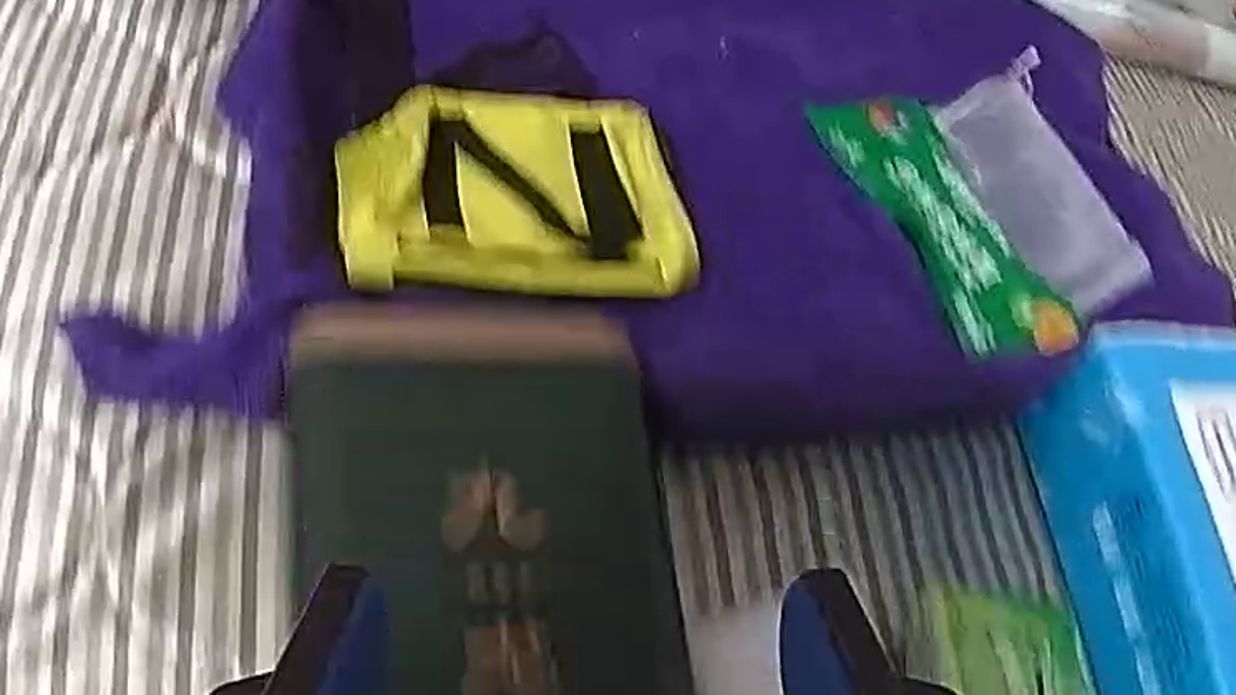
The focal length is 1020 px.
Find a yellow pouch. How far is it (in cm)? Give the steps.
Location: (511, 196)
Edge pixels: (334, 184), (681, 198)
Size in the image = √((681 - 334)² + (198 - 184)²) = 347 px
Real size ≈ 10.0 cm
Depth = focal length × real size / size in the image = 1020 × 10.0 / 347 = 29.4 cm
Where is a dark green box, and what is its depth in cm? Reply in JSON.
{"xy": [486, 594], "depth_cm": 19.0}
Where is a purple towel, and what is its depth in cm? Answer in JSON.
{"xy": [768, 47], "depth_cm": 40.0}
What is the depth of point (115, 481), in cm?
24.6
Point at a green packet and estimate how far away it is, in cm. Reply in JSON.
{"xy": [951, 229], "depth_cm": 35.2}
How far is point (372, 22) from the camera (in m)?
0.35
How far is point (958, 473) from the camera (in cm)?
31.5
